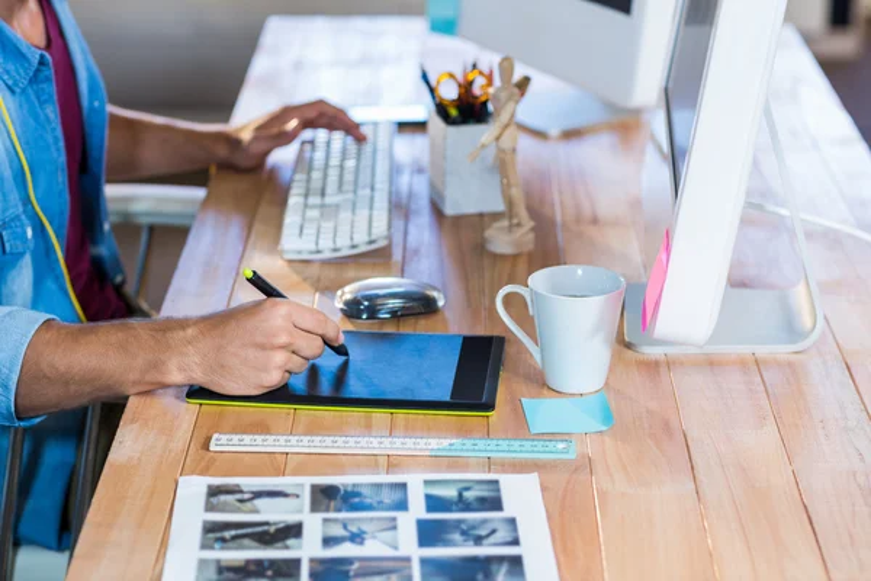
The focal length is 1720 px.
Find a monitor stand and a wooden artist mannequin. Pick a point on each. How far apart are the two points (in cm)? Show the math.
Monitor stand: pixel (748, 305), depth ≈ 168.8 cm
Wooden artist mannequin: pixel (507, 157), depth ≈ 181.0 cm
Offset across the image ≈ 27.8 cm
Depth offset = 181.0 − 168.8 = 12.2 cm
Straight-line distance = √(offset across the image² + depth offset²) = √(27.8² + 12.2²) = 30.4 cm
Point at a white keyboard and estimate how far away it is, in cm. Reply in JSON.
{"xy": [340, 195], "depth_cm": 193.9}
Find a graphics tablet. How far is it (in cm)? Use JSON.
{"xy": [391, 378], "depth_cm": 156.3}
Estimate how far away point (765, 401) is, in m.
1.54
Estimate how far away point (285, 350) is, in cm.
153.4
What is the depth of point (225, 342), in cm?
153.2
